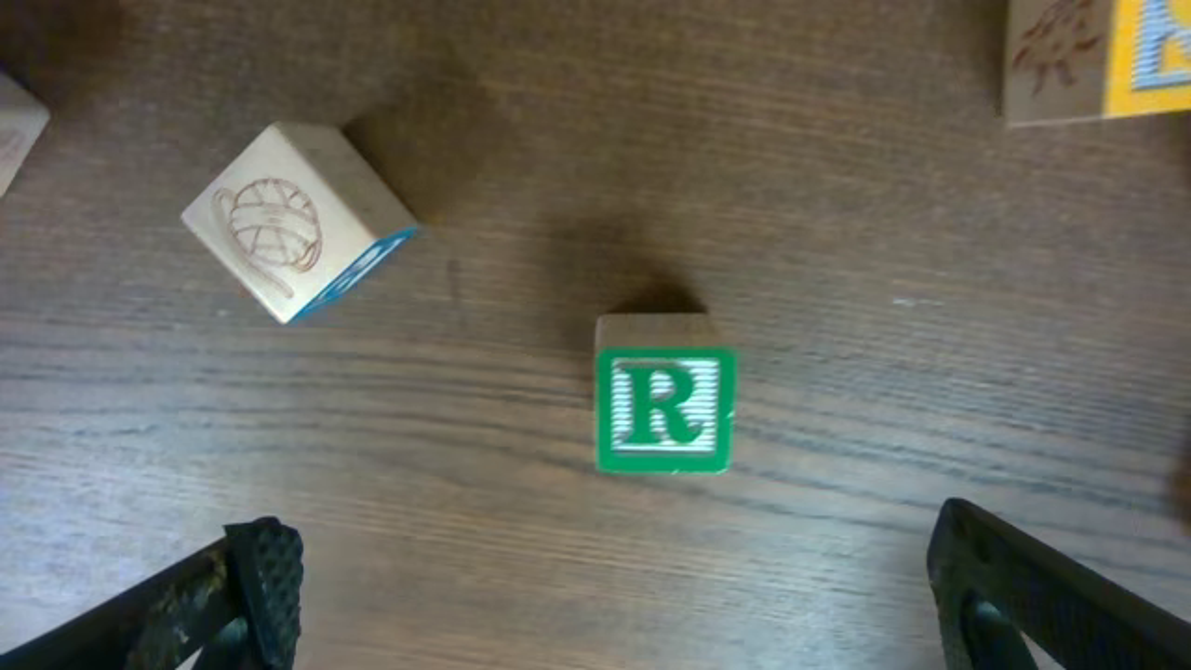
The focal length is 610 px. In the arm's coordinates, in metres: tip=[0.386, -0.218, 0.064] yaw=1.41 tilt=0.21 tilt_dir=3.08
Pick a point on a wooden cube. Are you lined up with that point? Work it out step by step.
Wooden cube: pixel (300, 216)
Going straight down, the gripper lands at: (596, 442)
Offset right in the image ≈ -0.062 m
Offset up in the image ≈ 0.049 m
Image right, in the arm's axes = (cos(yaw), sin(yaw)) = (cos(1.41), sin(1.41)) = (0.160, 0.987)
Image up, in the arm's axes = (-sin(yaw), cos(yaw)) = (-0.987, 0.160)
Move = offset right · image right + offset up · image up = -0.062 · (0.160, 0.987) + 0.049 · (-0.987, 0.160) = (-0.058, -0.053) m
New position = tip + move = (0.386, -0.218) + (-0.058, -0.053) = (0.328, -0.271) m
Length of the move = √((-0.058)² + (-0.053)²) = 0.079 m
Lined up (within 0.02 m)? 0.079 ≥ 0.02, so no
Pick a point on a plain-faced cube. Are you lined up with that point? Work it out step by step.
Plain-faced cube: pixel (34, 118)
Going straight down, the gripper lands at: (596, 442)
Offset right in the image ≈ -0.139 m
Offset up in the image ≈ 0.070 m
Image right, in the arm's axes = (cos(yaw), sin(yaw)) = (cos(1.41), sin(1.41)) = (0.160, 0.987)
Image up, in the arm's axes = (-sin(yaw), cos(yaw)) = (-0.987, 0.160)
Move = offset right · image right + offset up · image up = -0.139 · (0.160, 0.987) + 0.070 · (-0.987, 0.160) = (-0.091, -0.126) m
New position = tip + move = (0.386, -0.218) + (-0.091, -0.126) = (0.295, -0.344) m
Length of the move = √((-0.091)² + (-0.126)²) = 0.155 m
Lined up (within 0.02 m)? 0.155 ≥ 0.02, so no
